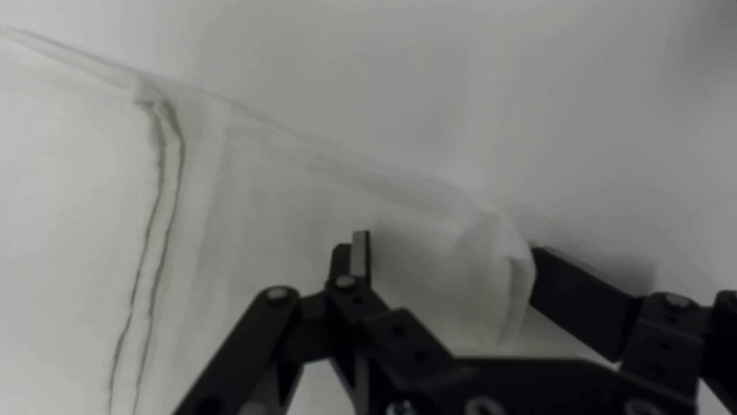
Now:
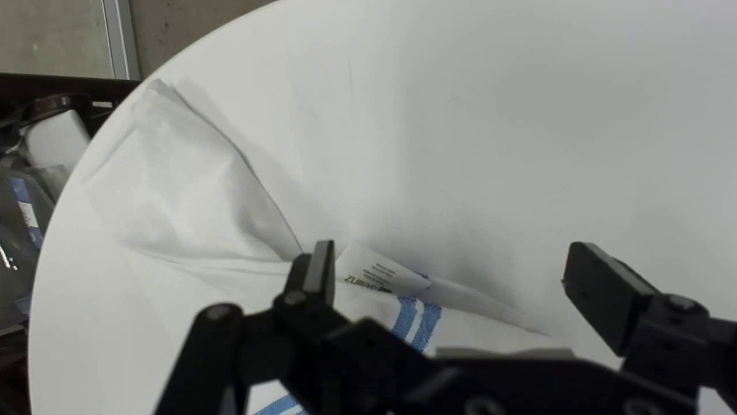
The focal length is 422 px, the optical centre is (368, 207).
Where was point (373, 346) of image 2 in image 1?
on the gripper
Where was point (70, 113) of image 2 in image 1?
out of view
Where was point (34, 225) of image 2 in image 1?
out of view
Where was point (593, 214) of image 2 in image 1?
[330, 123]
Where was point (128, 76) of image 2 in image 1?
out of view
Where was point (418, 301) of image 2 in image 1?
moved
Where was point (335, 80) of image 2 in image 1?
out of view
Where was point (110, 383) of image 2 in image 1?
out of view
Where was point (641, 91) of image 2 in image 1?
out of view
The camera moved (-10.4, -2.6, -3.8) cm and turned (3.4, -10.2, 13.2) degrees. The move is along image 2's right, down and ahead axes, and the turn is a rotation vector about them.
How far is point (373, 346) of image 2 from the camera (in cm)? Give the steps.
Match in image 1: it moves with the camera, so can't triangulate
Depth ≈ 9.1 cm
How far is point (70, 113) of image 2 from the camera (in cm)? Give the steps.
Match in image 1: out of view, so can't triangulate
Depth ≈ 60.3 cm
